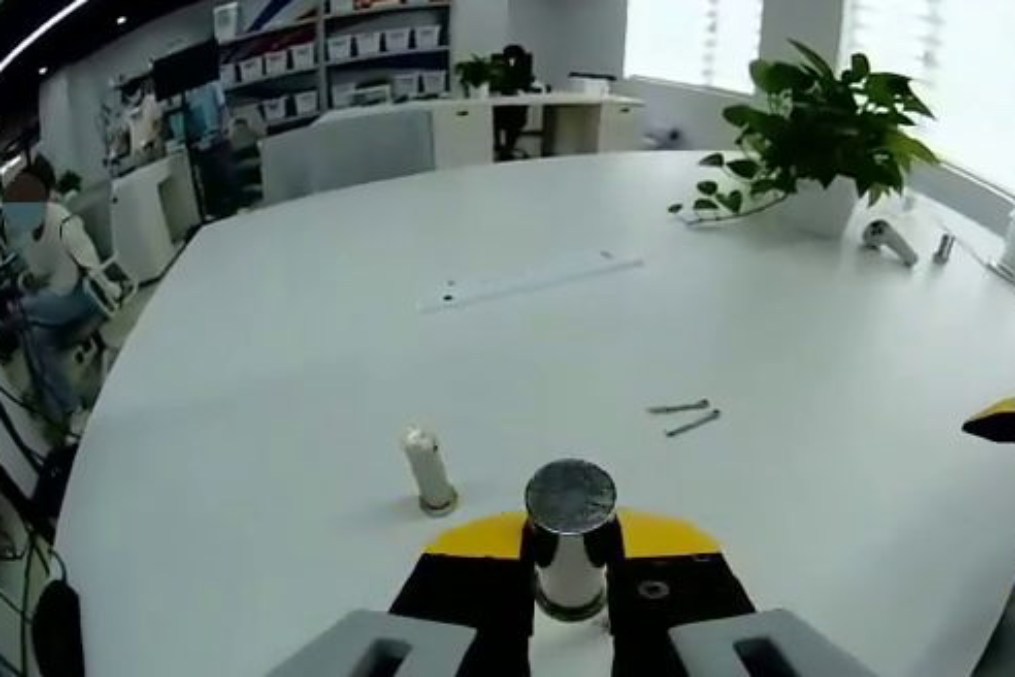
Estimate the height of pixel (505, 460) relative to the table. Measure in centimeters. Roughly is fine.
Relative to the table, the height of pixel (505, 460) is 0 centimetres.
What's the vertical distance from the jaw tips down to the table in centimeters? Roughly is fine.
The tool tip's height over the table is 14 centimetres.
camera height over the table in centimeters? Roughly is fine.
The camera is 25 centimetres above the table.
